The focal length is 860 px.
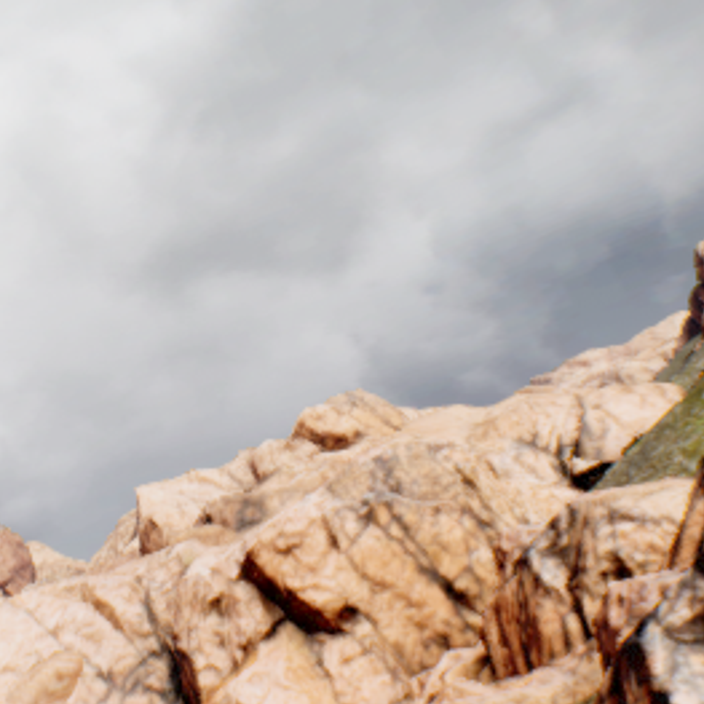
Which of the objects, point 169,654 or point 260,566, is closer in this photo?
point 260,566

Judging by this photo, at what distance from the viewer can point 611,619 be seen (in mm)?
27015

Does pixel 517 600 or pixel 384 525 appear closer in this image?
pixel 517 600

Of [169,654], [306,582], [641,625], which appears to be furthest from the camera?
[169,654]

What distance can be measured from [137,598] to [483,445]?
33176 millimetres

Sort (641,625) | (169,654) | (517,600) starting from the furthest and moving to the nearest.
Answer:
(169,654) > (517,600) > (641,625)

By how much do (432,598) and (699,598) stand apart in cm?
4772

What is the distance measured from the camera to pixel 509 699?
39.8m

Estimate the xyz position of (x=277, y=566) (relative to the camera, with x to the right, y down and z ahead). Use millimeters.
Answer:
(-6448, 15867, 67219)

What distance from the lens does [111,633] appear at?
7272cm

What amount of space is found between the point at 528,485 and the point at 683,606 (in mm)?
57861

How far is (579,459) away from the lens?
84472 mm

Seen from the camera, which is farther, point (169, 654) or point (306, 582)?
point (169, 654)

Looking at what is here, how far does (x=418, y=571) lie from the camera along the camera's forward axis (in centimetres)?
6726

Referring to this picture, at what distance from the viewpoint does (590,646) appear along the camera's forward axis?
4091 centimetres

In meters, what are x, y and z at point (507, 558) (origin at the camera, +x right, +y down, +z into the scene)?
(8.18, 11.80, 55.76)

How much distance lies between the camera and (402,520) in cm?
6839

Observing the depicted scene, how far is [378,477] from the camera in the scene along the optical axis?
71.3 metres

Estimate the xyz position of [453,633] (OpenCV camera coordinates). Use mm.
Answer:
(6020, 19388, 66474)

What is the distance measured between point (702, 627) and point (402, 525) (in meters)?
48.8

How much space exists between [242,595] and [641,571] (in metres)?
33.0

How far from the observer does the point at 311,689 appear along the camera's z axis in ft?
204

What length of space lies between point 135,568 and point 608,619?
186 ft
